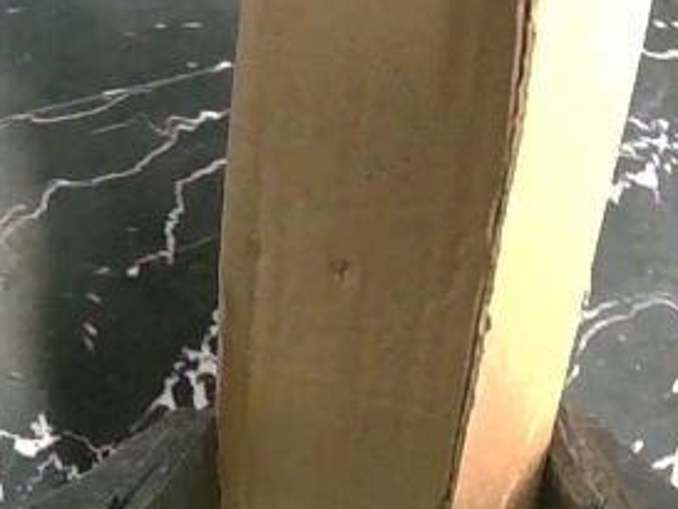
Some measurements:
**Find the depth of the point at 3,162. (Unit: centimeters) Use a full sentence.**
The camera sees the point at 3,162 at a depth of 24.2 cm.

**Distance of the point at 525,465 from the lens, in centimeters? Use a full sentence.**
The depth of the point at 525,465 is 12.8 cm.

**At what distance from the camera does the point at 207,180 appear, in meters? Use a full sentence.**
The point at 207,180 appears at a camera distance of 0.259 m.

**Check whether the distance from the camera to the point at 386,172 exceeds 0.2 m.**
no

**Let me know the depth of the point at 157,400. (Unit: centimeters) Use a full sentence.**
The camera sees the point at 157,400 at a depth of 24.9 cm.

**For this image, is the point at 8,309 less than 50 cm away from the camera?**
yes

